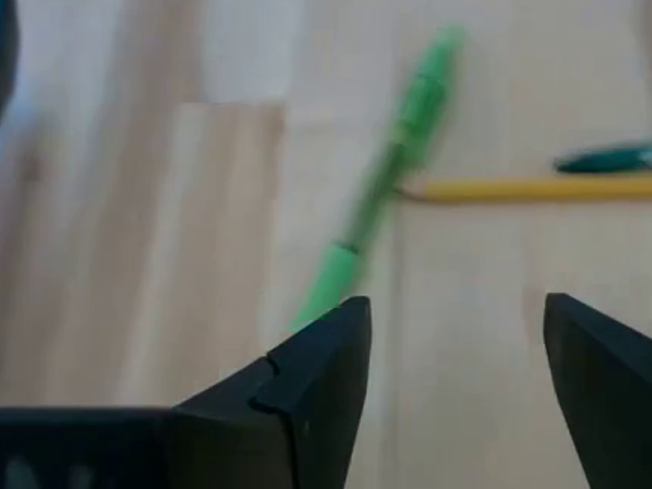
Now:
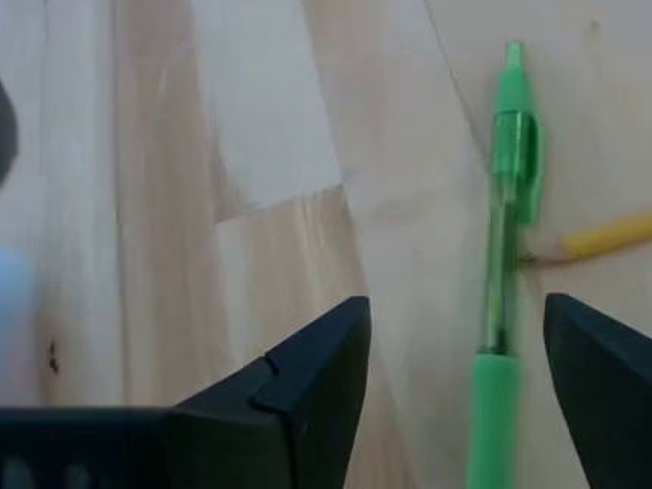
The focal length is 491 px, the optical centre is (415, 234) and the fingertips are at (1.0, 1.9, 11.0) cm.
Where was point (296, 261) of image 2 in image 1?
[230, 150]
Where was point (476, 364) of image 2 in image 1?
[329, 249]
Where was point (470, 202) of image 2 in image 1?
[378, 137]
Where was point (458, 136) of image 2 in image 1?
[387, 82]
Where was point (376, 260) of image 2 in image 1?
[291, 164]
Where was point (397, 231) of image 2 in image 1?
[314, 146]
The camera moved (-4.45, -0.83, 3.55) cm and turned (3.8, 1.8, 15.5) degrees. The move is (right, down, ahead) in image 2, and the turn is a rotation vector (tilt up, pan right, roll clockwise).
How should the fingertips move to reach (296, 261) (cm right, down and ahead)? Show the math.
Match in image 1: (230, 150)
Lens distortion: small
Corrected for the turn = (230, 150) rotated by (-3.8, -1.8, -15.5) degrees = (202, 237)
Shift in x = 202 - 296 = -94 px
Pixels from centre = 202 - 415 = -213 px
Depth = (focal length × move right - pixels from centre × move ahead) / shift = (491 × (-4.45) - (-213) × 3.55) / (-94) = (-2184.95 - (-756.15)) / (-94) = -1428.8 / (-94) = 15.2 cm
Right of the camera = (x - centre x) × depth / focal length = (296 - 415) × 15.2 / 491 = -3.7 cm
Down from the camera = (y - centre y) × depth / focal length = (261 - 234) × 15.2 / 491 = 0.8 cm
Offset = (right, down, depth) - fingertips = (-3.7, 0.8, 15.2) - (1.0, 1.9, 11.0) = (-4.7, -1.1, 4.2) cm
Would closing now pinch that exact spot? no
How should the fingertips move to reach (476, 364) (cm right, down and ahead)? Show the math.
Match in image 1: (329, 249)
Lens distortion: small
Corrected for the turn = (329, 249) rotated by (-3.8, -1.8, -15.5) degrees = (324, 306)
Shift in x = 324 - 476 = -152 px
Pixels from centre = 324 - 415 = -91 px
Depth = (focal length × move right - pixels from centre × move ahead) / shift = (491 × (-4.45) - (-91) × 3.55) / (-152) = (-2184.95 - (-323.05)) / (-152) = -1861.9 / (-152) = 12.2 cm
Right of the camera = (x - centre x) × depth / focal length = (476 - 415) × 12.2 / 491 = 1.5 cm
Down from the camera = (y - centre y) × depth / focal length = (364 - 234) × 12.2 / 491 = 3.2 cm
Offset = (right, down, depth) - fingertips = (1.5, 3.2, 12.2) - (1.0, 1.9, 11.0) = (0.5, 1.3, 1.2) cm
Would closing now pinch that exact spot? maybe
